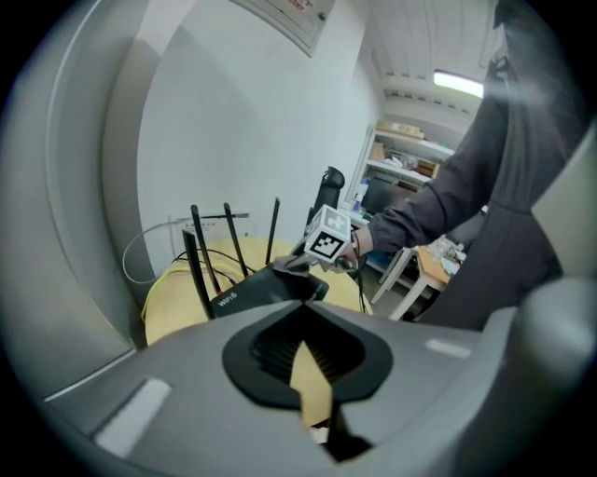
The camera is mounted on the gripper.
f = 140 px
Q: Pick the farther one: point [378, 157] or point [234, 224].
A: point [378, 157]
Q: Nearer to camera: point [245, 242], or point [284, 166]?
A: point [245, 242]
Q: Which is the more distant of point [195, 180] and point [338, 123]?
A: point [338, 123]
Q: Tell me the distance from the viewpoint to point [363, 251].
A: approximately 285 millimeters
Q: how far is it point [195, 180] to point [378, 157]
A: approximately 1827 millimeters
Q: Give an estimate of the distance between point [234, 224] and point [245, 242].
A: approximately 89 millimeters
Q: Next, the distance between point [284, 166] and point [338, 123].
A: approximately 515 millimeters
